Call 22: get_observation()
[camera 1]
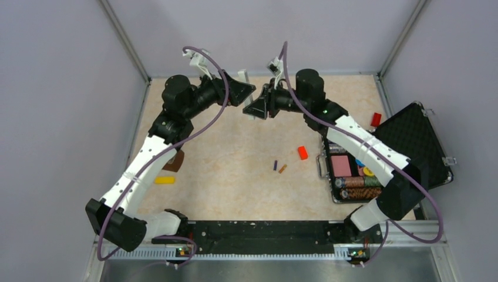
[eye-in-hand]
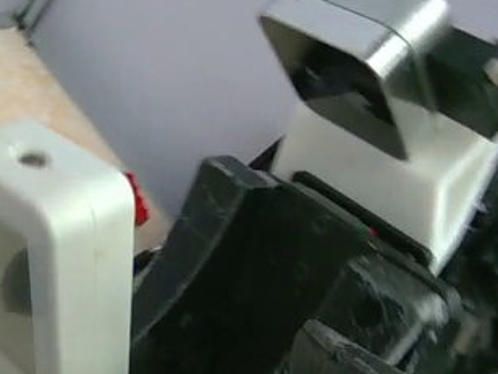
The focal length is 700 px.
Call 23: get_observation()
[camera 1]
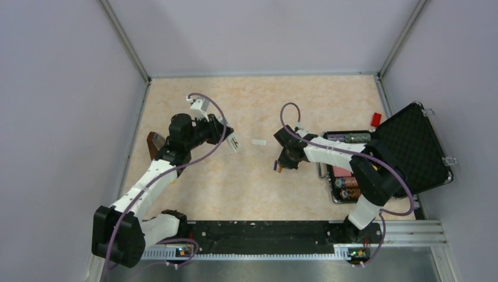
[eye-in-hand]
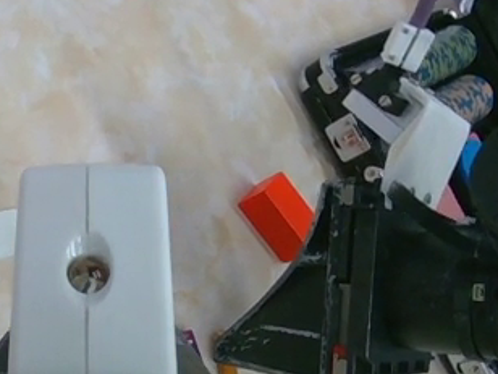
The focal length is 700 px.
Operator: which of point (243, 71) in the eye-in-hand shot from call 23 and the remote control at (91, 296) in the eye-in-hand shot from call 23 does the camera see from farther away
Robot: point (243, 71) in the eye-in-hand shot from call 23
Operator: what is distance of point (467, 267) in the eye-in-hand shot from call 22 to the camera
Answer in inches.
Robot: 9.6
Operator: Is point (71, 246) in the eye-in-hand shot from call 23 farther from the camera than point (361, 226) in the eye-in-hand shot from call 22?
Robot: no
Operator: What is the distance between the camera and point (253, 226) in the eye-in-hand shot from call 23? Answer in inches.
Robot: 18.2
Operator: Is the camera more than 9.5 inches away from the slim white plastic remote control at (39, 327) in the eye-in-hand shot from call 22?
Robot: no
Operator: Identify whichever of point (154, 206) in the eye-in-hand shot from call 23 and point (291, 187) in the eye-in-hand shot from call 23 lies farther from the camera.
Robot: point (291, 187) in the eye-in-hand shot from call 23
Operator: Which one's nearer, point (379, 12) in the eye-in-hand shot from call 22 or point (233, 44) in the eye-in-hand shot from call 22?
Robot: point (379, 12) in the eye-in-hand shot from call 22
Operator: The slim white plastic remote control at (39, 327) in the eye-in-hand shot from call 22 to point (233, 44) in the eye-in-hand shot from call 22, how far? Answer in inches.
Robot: 29.5
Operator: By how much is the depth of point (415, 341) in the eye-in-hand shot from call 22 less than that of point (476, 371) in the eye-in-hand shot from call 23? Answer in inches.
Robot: 13.7
